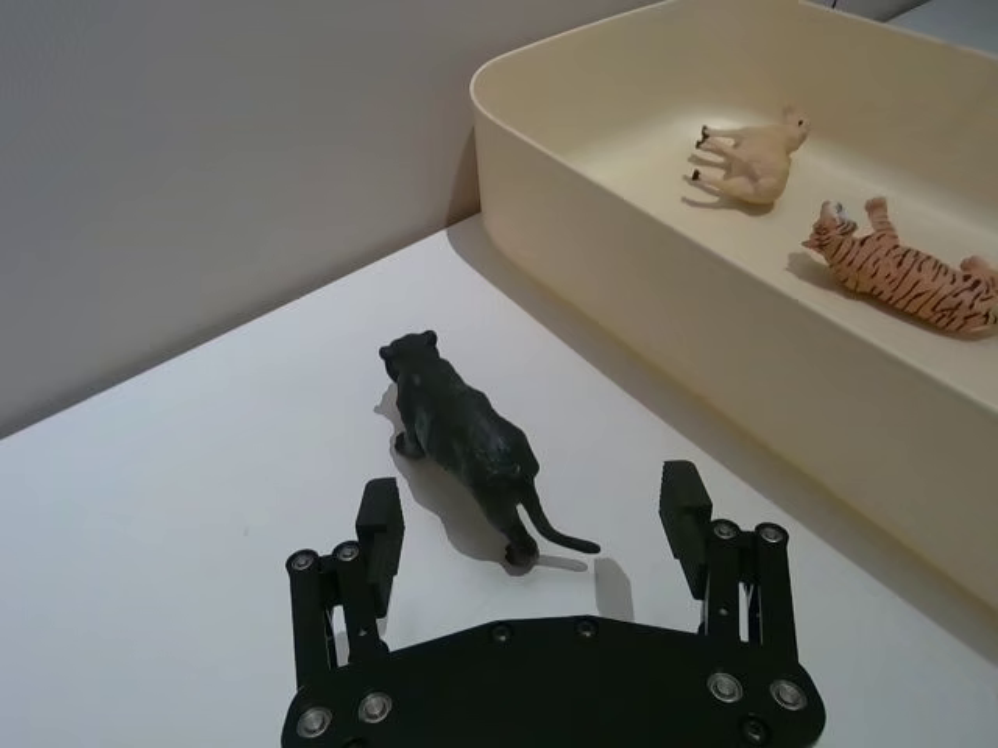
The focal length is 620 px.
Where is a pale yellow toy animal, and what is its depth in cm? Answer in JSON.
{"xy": [757, 156], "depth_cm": 34.4}
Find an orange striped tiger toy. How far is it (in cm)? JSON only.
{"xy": [955, 299], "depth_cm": 27.8}
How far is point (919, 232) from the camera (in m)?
0.343
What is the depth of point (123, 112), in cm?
19.3
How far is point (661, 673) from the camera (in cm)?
11.0
